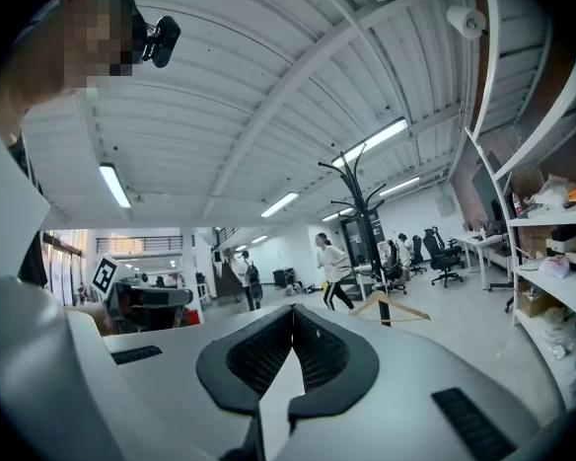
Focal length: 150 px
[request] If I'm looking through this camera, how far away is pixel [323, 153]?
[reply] 2441 mm.
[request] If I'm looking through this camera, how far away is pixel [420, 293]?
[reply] 2137 mm.
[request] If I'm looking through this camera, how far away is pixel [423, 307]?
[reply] 1651 mm.
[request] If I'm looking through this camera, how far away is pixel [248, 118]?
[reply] 1549 mm.
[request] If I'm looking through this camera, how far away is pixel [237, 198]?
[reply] 3301 mm.
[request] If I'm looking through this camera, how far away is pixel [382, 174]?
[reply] 3482 mm.
